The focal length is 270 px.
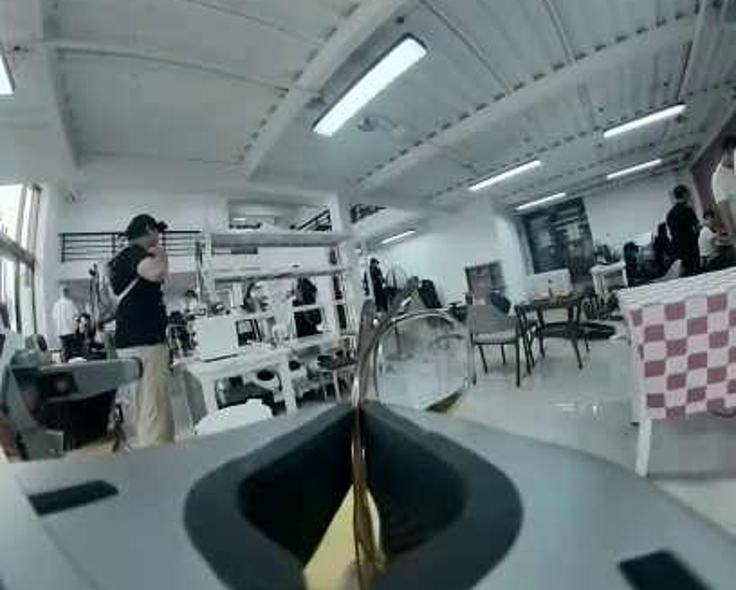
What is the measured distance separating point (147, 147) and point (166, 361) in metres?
2.362

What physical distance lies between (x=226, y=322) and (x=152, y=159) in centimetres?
239.9

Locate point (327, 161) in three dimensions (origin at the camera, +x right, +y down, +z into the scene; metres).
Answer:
(-0.554, -1.832, 3.443)

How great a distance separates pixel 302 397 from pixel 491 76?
12.761 feet

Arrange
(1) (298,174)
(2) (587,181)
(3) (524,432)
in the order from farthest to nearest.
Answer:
(2) (587,181)
(1) (298,174)
(3) (524,432)

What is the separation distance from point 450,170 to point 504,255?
5.642 feet

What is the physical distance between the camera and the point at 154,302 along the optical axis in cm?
143.7

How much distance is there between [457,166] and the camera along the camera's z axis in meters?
4.100

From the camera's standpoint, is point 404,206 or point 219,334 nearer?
point 219,334

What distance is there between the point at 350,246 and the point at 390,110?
195.4 cm

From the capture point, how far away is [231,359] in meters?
1.582

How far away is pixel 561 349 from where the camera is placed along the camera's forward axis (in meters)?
2.784

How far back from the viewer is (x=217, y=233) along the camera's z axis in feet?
7.753

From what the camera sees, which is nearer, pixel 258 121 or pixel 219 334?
pixel 219 334

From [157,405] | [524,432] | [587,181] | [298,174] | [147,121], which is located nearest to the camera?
[157,405]

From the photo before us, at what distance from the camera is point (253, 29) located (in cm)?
127.7

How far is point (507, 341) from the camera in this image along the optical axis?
7.435 ft

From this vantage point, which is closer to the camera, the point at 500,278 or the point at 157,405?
the point at 157,405

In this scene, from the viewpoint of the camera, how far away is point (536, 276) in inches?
98.51

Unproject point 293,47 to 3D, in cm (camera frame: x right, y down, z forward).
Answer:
(-55.3, -184.2, 152.6)

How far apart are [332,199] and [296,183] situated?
0.654 meters

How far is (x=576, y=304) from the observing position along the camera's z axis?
2168 millimetres

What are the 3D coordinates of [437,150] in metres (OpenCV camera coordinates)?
(0.939, -1.906, 3.270)
